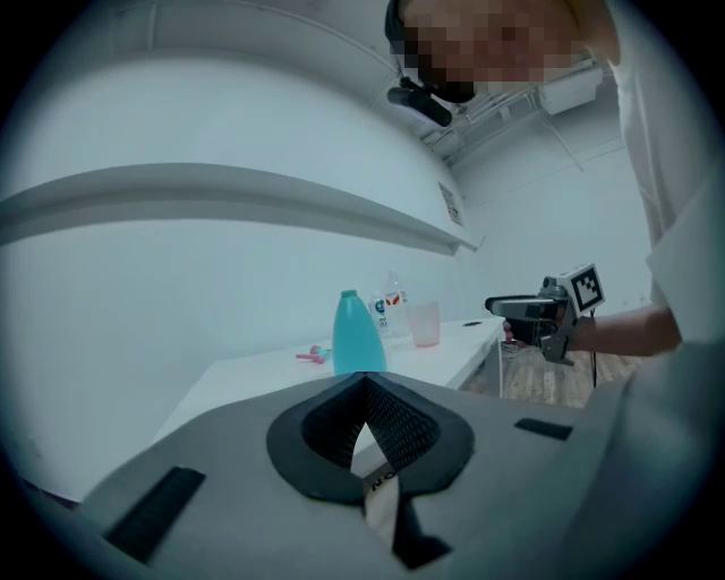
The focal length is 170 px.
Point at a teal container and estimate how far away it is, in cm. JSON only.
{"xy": [358, 349], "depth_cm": 22.9}
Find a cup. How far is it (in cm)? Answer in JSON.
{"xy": [424, 318], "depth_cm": 35.7}
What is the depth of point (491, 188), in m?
1.976
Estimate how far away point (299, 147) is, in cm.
71.3
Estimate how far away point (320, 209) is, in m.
0.912
